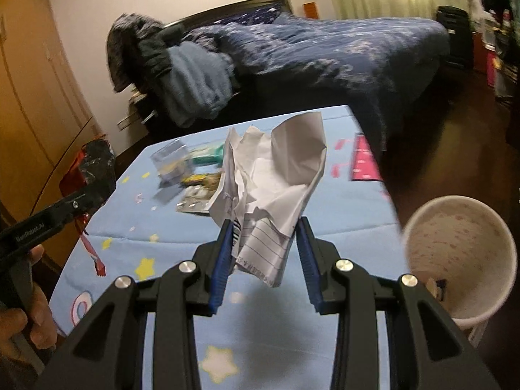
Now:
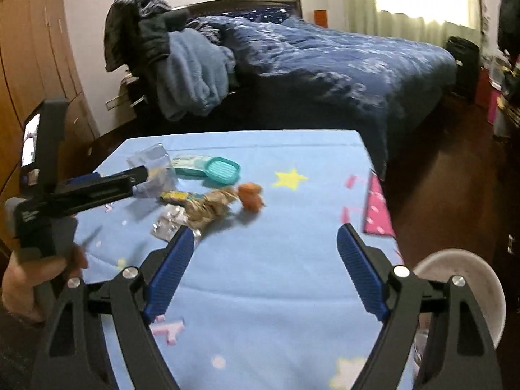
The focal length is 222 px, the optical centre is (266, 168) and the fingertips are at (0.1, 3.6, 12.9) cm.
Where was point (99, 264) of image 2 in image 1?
[134, 243]
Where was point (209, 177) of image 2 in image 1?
[220, 160]
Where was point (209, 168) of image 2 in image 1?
[220, 153]
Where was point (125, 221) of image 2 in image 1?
[154, 207]
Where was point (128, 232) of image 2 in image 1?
[157, 214]
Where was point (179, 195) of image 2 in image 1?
[198, 177]
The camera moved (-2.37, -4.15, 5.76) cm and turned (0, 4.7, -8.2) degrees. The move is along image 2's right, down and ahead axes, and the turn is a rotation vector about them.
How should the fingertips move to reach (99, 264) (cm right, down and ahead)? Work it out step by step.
In image 1: (134, 243)
Lens distortion: too large to triangulate
Depth ≈ 21.2 cm
Right of the camera ≈ -22.3 cm
Down from the camera ≈ 12.8 cm
Offset = (right, down, depth) − fingertips = (-22.3, 12.8, 21.2) − (0.1, 3.6, 12.9) = (-22.4, 9.2, 8.3) cm
If I closed now, would that point be between the fingertips? no
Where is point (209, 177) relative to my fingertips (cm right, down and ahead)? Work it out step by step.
In image 1: (220, 160)
Lens distortion: small
With the camera's turn undone = (220, 160) rotated by (0, -4.7, 8.2) degrees = (202, 152)
Parallax in y = 152 − 177 = -25 px
Pixels from centre = 152 − 168 = -16 px
Depth = (focal length × move down − pixels from centre × move ahead) ÷ parallax = (222 × (-4.15) − (-16) × 5.76) ÷ (-25) = (-921.3 − (-92.16)) ÷ (-25) = -829.14 ÷ (-25) = 33.2 cm
Right of the camera ≈ -8.8 cm
Down from the camera ≈ 1.3 cm
Offset = (right, down, depth) − fingertips = (-8.8, 1.3, 33.2) − (0.1, 3.6, 12.9) = (-8.9, -2.3, 20.3) cm
If I closed now, would that point be between the fingertips? no
